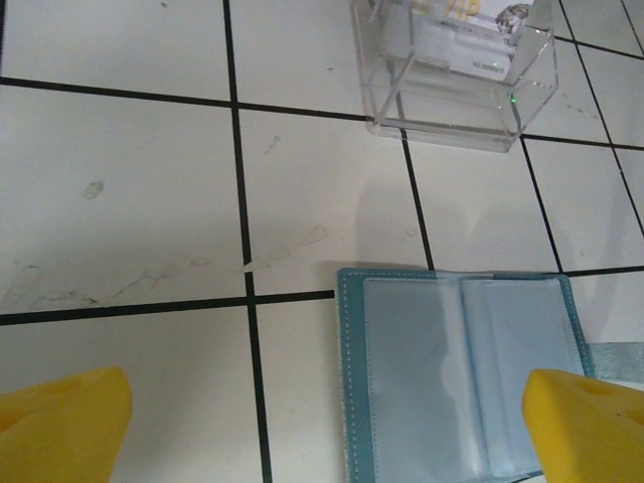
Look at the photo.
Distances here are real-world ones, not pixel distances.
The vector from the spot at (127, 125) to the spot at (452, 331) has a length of 7 inches.
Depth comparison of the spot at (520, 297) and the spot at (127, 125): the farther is the spot at (520, 297).
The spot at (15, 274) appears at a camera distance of 6 inches.
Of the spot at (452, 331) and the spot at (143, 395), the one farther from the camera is the spot at (452, 331).
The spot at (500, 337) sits 8 inches from the camera.
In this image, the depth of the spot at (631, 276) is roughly 11 inches.
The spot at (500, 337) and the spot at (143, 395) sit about 7 inches from each other.
